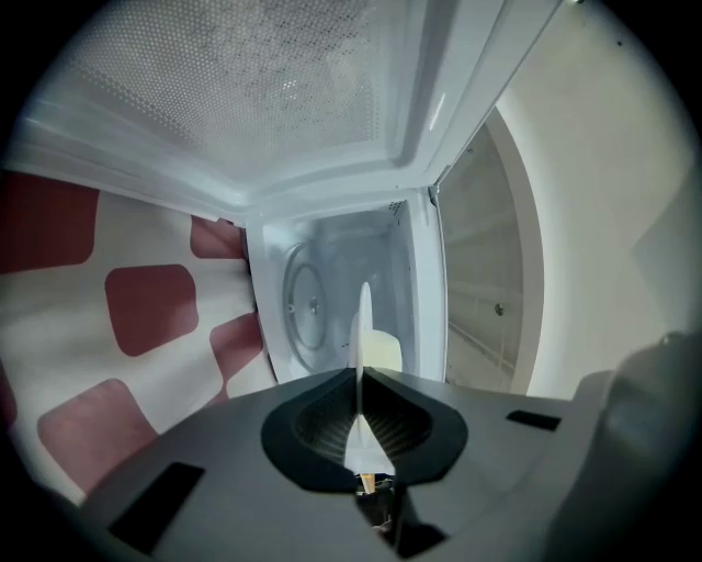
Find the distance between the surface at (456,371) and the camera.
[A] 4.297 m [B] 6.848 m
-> [A]
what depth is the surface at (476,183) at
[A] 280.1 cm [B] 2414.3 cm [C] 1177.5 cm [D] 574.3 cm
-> [A]
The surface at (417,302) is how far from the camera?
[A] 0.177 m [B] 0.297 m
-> [A]
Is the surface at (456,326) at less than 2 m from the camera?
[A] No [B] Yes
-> [A]
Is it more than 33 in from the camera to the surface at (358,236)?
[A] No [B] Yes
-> [A]
